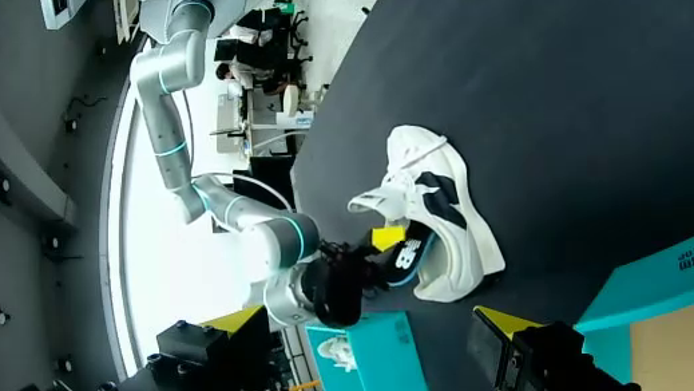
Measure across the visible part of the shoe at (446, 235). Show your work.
Real size ≈ 21.2 cm
Edge pixels: (388, 162), (481, 280)
Size in pixels = √((481 - 388)² + (280 - 162)²) = 150 px
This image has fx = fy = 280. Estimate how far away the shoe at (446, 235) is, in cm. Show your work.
Distance from the camera = focal length × real size / size in pixels = 280 × 21.2 / 150 = 39.6 cm
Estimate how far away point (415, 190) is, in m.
0.367
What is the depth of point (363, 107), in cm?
64.0
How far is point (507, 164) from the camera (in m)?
0.333
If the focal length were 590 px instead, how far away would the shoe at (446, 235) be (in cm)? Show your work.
Distance from the camera = focal length × real size / size in pixels = 590 × 21.2 / 150 = 83.4 cm
